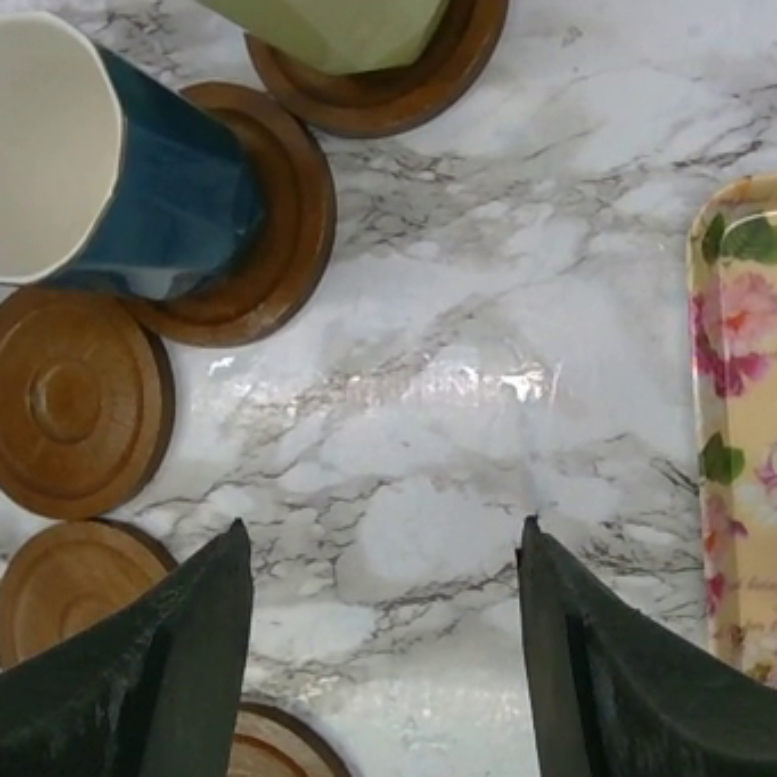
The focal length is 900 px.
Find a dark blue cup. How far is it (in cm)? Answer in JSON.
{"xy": [58, 169], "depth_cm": 27.7}
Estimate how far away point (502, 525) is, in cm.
35.1
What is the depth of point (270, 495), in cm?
38.3
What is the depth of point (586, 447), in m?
0.339
